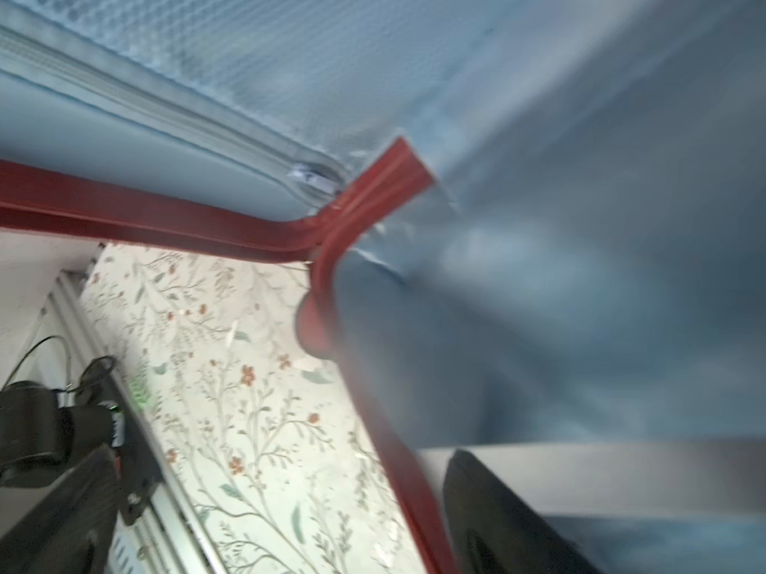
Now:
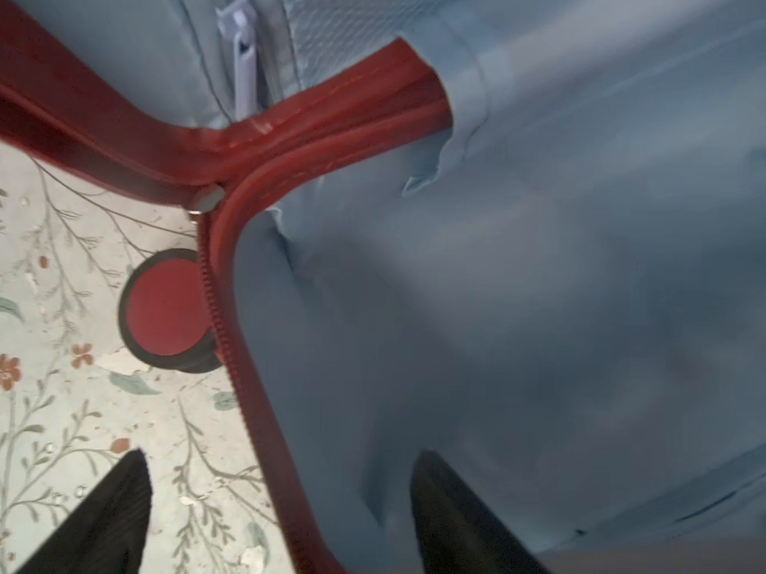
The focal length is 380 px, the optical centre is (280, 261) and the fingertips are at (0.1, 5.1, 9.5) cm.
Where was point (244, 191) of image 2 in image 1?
[329, 245]
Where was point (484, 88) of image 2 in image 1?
[447, 153]
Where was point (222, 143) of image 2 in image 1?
[318, 221]
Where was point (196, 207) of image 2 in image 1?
[309, 259]
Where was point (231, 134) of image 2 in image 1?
[322, 215]
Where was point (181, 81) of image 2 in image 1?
[283, 202]
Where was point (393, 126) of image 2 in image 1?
[402, 187]
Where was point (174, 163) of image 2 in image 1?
[290, 239]
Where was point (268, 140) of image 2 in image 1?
[341, 213]
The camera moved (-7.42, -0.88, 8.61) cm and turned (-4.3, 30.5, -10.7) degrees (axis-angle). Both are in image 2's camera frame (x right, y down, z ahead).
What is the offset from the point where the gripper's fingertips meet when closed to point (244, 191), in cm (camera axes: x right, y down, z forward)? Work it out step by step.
In image 1: (329, 245)
Lens distortion: small
Corrected for the turn = (329, 245) rotated by (4.3, -30.5, 10.7) degrees = (124, 203)
Disparity in x = 124 − 244 = -120 px
Pixels from centre = 124 − 280 = -156 px
Depth = (focal length × move right − pixels from centre × move ahead) / disparity = (380 × (-7.42) − (-156) × 8.61) / (-120) = (-2819.6 − (-1343.16)) / (-120) = -1476.44 / (-120) = 12.3 cm
Right of the camera ≈ -1.2 cm
Down from the camera ≈ -2.1 cm
From the fingertips = (right, down, depth) − fingertips = (-1.2, -2.1, 12.3) − (0.1, 5.1, 9.5) = (-1.3, -7.2, 2.8) cm
Between the fingers? no
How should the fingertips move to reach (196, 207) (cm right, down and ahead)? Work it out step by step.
In image 1: (309, 259)
Lens distortion: small
Corrected for the turn = (309, 259) rotated by (4.3, -30.5, 10.7) degrees = (97, 213)
Disparity in x = 97 − 196 = -99 px
Pixels from centre = 97 − 280 = -183 px
Depth = (focal length × move right − pixels from centre × move ahead) / disparity = (380 × (-7.42) − (-183) × 8.61) / (-99) = (-2819.6 − (-1575.63)) / (-99) = -1243.97 / (-99) = 12.6 cm
Right of the camera = (x − centre x) × depth / focal length = (196 − 280) × 12.6 / 380 = -2.8 cm
Down from the camera = (y − centre y) × depth / focal length = (207 − 261) × 12.6 / 380 = -1.8 cm
From the fingertips = (right, down, depth) − fingertips = (-2.8, -1.8, 12.6) − (0.1, 5.1, 9.5) = (-2.9, -6.9, 3.1) cm
Between the fingers? no
